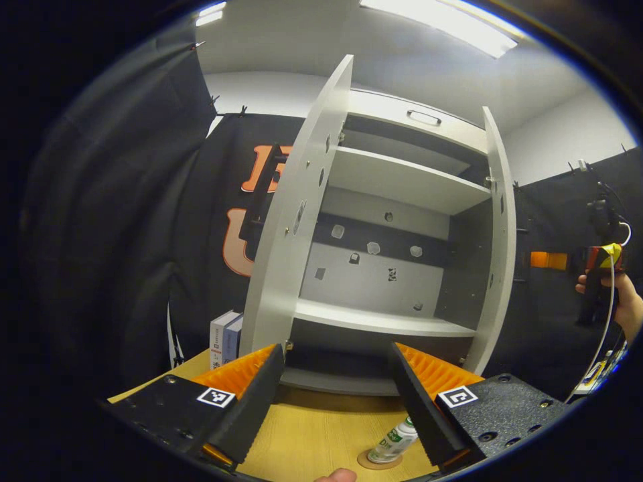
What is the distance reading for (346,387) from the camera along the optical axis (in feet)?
1.344

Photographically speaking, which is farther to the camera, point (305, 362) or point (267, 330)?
point (305, 362)

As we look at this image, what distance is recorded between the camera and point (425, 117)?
50.8 cm

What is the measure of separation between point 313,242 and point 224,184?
584 millimetres

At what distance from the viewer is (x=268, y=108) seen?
1053mm

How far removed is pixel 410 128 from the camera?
0.512 m

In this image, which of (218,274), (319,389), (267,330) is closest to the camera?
(267,330)

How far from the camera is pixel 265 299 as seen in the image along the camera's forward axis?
213 millimetres

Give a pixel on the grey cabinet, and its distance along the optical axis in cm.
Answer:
(380, 267), 70.1 cm

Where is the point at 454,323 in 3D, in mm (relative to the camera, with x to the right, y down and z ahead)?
(399, 285, 514)

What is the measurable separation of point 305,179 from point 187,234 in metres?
0.792

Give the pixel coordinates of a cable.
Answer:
[612,290]

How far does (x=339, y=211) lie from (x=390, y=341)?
0.547 m

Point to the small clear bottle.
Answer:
[395, 442]

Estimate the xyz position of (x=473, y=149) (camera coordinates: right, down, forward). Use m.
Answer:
(0.466, -0.329, 0.484)

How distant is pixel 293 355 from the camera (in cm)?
55.4

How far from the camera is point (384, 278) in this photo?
69.6cm

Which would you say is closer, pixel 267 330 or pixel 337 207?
pixel 267 330

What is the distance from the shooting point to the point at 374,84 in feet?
4.414

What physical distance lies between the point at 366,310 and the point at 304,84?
5.345 feet
